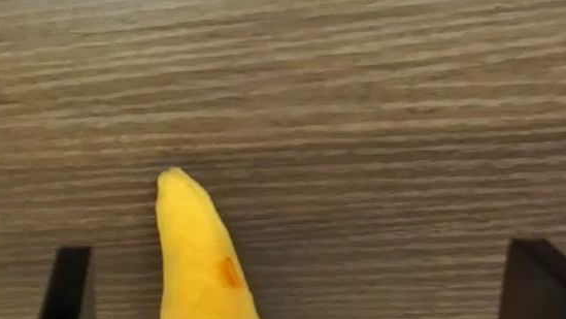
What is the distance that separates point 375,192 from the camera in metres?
0.278

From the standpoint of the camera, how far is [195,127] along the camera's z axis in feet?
0.884

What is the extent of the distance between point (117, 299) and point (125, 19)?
0.340 ft

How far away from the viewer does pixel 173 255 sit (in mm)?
246

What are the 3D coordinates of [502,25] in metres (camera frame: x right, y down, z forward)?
(0.073, -0.045, 0.272)

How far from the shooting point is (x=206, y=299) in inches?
9.47

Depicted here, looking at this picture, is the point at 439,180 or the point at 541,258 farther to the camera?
the point at 439,180

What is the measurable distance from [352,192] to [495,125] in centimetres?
5.4

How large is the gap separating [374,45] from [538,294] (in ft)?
0.447

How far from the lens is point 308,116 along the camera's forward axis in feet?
0.891

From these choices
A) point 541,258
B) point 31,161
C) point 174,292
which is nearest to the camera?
point 541,258

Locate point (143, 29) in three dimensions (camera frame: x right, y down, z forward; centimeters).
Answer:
(-4.9, -4.6, 26.3)

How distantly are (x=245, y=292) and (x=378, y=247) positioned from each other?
5.7cm

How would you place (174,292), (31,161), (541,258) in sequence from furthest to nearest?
1. (31,161)
2. (174,292)
3. (541,258)

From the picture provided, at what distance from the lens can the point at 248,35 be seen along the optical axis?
0.872 feet

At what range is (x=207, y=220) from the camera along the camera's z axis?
251 mm

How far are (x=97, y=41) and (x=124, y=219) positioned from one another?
6.5cm

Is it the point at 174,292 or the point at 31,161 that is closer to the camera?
the point at 174,292

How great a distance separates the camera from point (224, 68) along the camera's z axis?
10.51 inches

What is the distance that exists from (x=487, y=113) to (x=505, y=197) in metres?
0.031

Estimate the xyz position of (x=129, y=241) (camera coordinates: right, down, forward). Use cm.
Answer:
(-5.7, 3.0, 27.5)

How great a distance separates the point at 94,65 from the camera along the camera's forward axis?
10.38 inches

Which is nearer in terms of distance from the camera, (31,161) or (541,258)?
(541,258)
